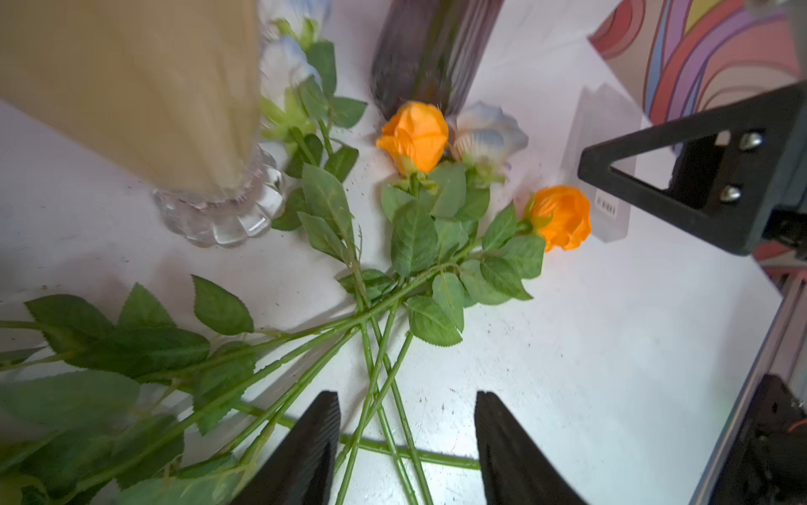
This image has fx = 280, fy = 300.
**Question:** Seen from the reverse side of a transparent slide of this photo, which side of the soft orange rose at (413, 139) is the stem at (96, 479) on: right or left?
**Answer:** right

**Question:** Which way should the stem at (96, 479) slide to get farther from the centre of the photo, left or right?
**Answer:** left

